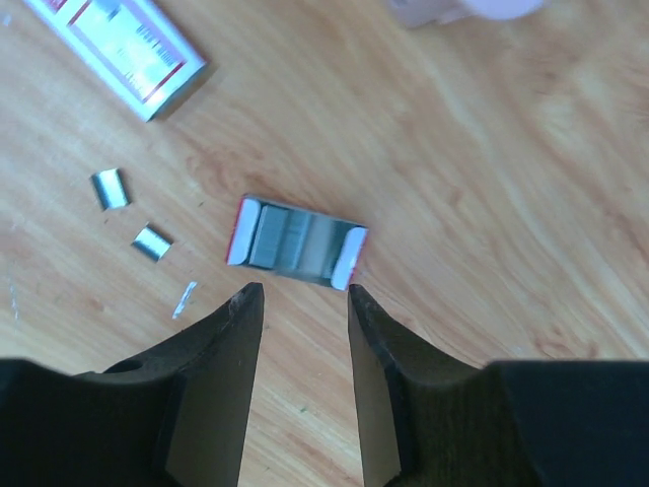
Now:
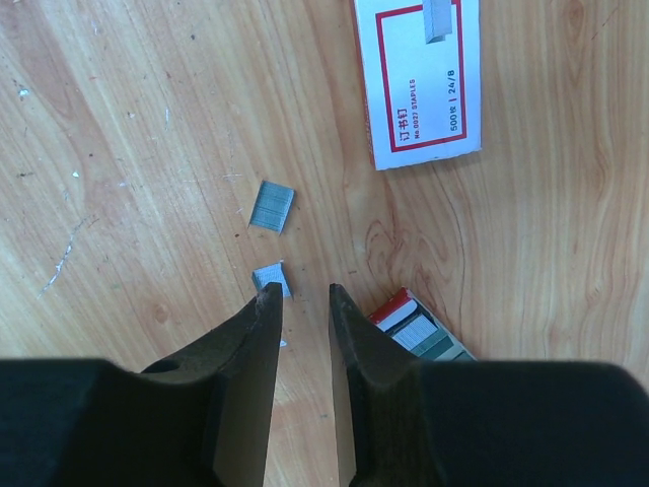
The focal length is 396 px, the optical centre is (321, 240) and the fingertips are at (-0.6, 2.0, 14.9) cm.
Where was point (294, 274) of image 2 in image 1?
[163, 228]
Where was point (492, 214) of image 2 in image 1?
[269, 104]
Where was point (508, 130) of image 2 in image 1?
[230, 38]
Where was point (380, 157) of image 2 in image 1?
[142, 112]
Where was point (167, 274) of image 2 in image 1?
[81, 273]
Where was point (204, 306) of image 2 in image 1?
[121, 284]
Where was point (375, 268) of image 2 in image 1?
[215, 192]
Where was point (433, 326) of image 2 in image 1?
[286, 211]
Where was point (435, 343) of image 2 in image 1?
[293, 223]
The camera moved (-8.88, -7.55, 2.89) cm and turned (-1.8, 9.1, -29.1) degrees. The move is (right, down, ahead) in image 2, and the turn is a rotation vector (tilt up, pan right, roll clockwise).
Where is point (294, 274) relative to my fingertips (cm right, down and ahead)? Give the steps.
Same point in image 1: (163, 228)
Lens distortion: small
With the camera's turn undone = (163, 228) rotated by (1.8, -9.1, 29.1) degrees = (118, 117)
Parallax in x = 118 - 294 = -176 px
Pixels from centre = 118 - 321 = -203 px
Depth = (focal length * move right - pixels from centre * move ahead) / parallax = (396 * (-8.88) - (-203) * 2.89) / (-176) = (-3516.48 - (-586.67)) / (-176) = -2929.81 / (-176) = 16.6 cm
Right of the camera = (x - centre x) * depth / focal length = (294 - 321) * 16.6 / 396 = -1.1 cm
Down from the camera = (y - centre y) * depth / focal length = (274 - 240) * 16.6 / 396 = 1.4 cm
From the fingertips = (right, down, depth) - fingertips = (-1.1, 1.4, 16.6) - (-0.6, 2.0, 14.9) = (-0.5, -0.6, 1.7) cm
Between the fingers? maybe
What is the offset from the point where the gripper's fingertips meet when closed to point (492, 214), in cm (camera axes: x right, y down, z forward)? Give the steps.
Same point in image 1: (269, 104)
Lens distortion: small
With the camera's turn undone = (269, 104) rotated by (1.8, -9.1, 29.1) degrees = (284, 63)
Parallax in x = 284 - 492 = -208 px
Pixels from centre = 284 - 321 = -37 px
Depth = (focal length * move right - pixels from centre * move ahead) / parallax = (396 * (-8.88) - (-37) * 2.89) / (-208) = (-3516.48 - (-106.93)) / (-208) = -3409.55 / (-208) = 16.4 cm
Right of the camera = (x - centre x) * depth / focal length = (492 - 321) * 16.4 / 396 = 7.1 cm
Down from the camera = (y - centre y) * depth / focal length = (214 - 240) * 16.4 / 396 = -1.1 cm
From the fingertips = (right, down, depth) - fingertips = (7.1, -1.1, 16.4) - (-0.6, 2.0, 14.9) = (7.7, -3.1, 1.5) cm
Between the fingers? no
